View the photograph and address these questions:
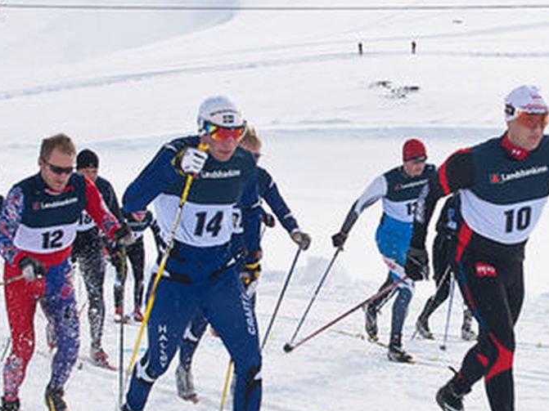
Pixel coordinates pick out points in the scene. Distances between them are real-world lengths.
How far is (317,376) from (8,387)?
296 centimetres

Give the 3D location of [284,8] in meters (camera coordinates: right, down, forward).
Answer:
(0.77, -14.68, 73.31)

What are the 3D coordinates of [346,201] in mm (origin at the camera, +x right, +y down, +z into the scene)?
(2174, -123, 29468)

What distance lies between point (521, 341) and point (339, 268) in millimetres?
7229

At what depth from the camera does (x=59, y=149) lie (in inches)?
279

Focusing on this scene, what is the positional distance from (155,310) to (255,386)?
2.66 ft

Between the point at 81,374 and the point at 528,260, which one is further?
the point at 528,260

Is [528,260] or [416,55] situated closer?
[528,260]

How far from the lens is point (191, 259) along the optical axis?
5.94 metres

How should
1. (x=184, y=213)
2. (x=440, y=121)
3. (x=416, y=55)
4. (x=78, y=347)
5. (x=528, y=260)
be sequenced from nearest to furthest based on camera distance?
(x=184, y=213)
(x=78, y=347)
(x=528, y=260)
(x=440, y=121)
(x=416, y=55)

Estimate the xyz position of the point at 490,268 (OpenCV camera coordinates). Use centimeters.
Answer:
(132, 39, 594)

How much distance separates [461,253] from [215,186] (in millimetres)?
1585

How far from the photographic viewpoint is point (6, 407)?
7.08 m

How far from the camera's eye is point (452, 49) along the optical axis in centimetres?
5230

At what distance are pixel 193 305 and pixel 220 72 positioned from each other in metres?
45.3

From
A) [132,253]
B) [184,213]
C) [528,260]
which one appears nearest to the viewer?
[184,213]

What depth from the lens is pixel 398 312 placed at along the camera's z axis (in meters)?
9.85

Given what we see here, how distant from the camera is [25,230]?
23.8 feet

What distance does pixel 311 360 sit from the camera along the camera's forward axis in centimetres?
974

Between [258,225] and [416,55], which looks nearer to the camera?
[258,225]

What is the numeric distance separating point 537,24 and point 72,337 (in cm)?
5789

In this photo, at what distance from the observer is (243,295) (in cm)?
592

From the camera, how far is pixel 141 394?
615 centimetres
